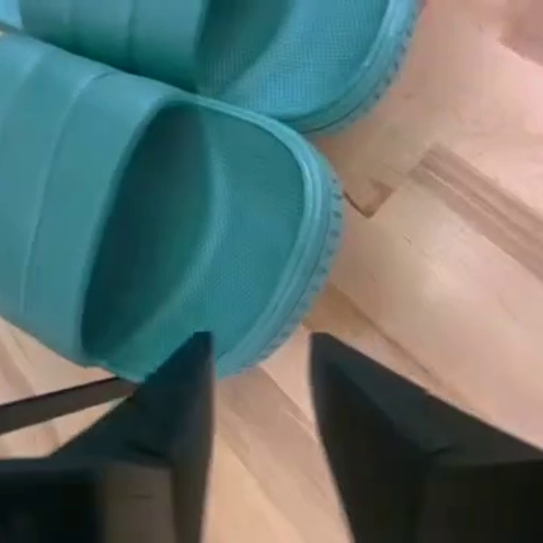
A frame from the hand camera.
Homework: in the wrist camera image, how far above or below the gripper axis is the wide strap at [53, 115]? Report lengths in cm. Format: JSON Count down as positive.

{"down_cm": -4.7}

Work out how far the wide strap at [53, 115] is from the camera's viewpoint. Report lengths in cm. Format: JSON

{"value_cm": 14.4}

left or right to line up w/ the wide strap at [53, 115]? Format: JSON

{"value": "left"}

